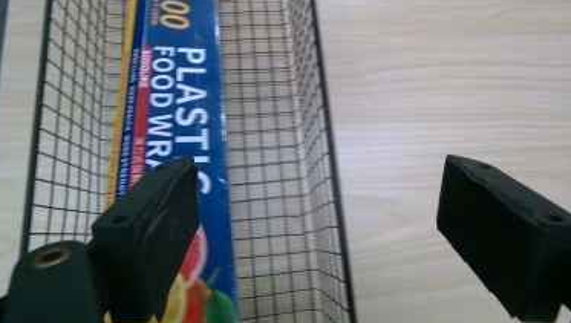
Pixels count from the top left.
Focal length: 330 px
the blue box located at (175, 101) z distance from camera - 15.5 centimeters.
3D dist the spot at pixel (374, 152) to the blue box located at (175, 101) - 16.2 centimeters.
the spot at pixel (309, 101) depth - 26.3 centimeters.
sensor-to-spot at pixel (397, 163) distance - 26.0 centimeters.
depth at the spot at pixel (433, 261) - 24.6 centimeters.
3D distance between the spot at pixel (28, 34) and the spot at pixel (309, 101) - 22.0 centimeters.
